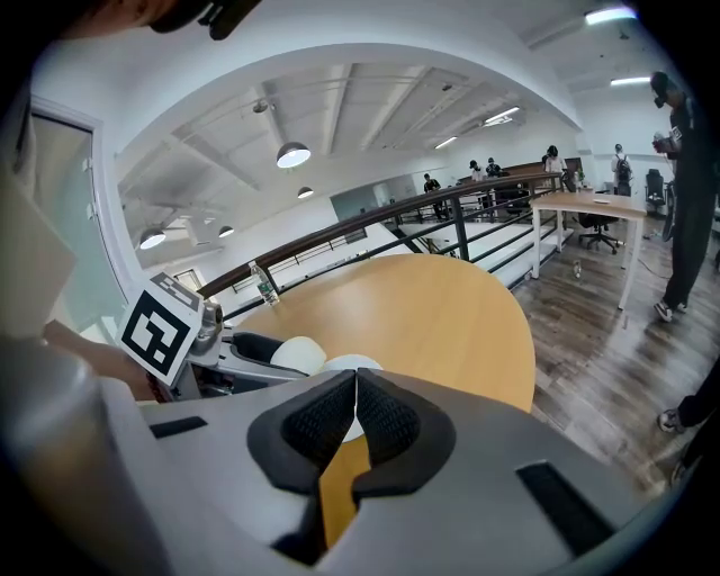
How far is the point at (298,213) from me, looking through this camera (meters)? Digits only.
5.499

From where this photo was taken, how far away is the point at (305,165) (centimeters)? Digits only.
494.0

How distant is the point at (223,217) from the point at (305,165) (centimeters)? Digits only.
338.2

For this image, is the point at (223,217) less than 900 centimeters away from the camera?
Yes.

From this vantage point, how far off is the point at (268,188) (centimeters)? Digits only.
490.1

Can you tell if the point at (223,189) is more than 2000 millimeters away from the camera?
Yes.

